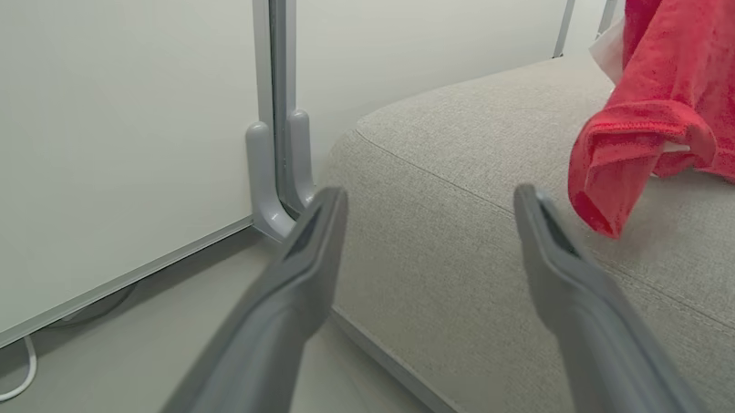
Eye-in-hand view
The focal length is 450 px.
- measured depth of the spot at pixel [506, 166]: 39.4 cm.
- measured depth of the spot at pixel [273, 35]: 67.8 cm.
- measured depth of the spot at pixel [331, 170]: 51.8 cm.
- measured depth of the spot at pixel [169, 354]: 66.5 cm.
